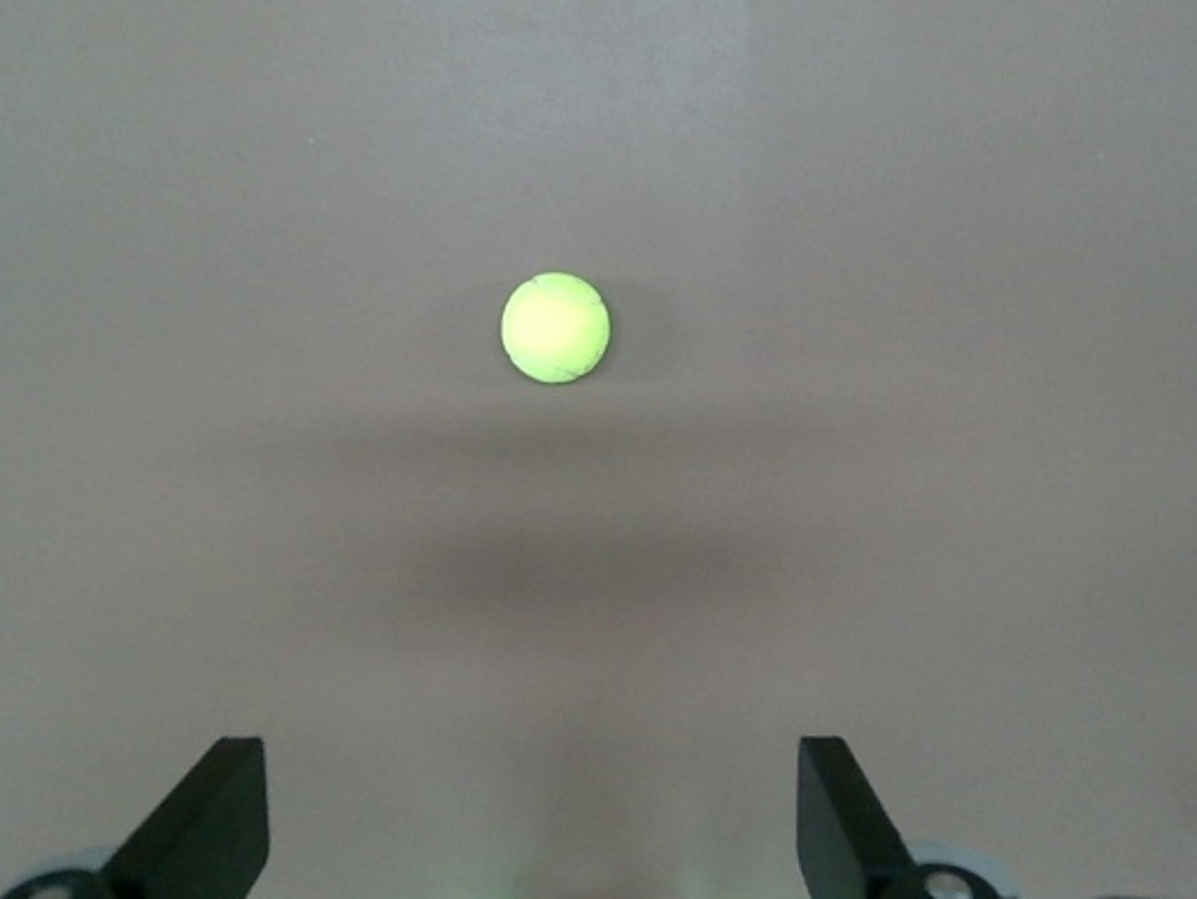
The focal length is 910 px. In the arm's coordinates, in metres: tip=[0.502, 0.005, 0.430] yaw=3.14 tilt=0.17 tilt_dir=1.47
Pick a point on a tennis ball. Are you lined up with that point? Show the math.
Tennis ball: pixel (555, 320)
Going straight down, the gripper lands at: (583, 352)
Gap right in the picture ≈ -0.017 m
Gap up in the picture ≈ 0.020 m
Picture right, in the arm's axes = (cos(yaw), sin(yaw)) = (cos(3.14), sin(3.14)) = (-1.000, 0.002)
Picture up, in the arm's axes = (-sin(yaw), cos(yaw)) = (-0.002, -1.000)
Move = gap right × picture right + gap up × picture up = -0.017 × (-1.000, 0.002) + 0.020 × (-0.002, -1.000) = (0.017, -0.020) m
New position = tip + move = (0.502, 0.005) + (0.017, -0.020) = (0.519, -0.015) m
Distance to move = √(0.017² + (-0.020)²) = 0.026 m
Lined up (within 0.02 m)? 0.026 ≥ 0.02, so no
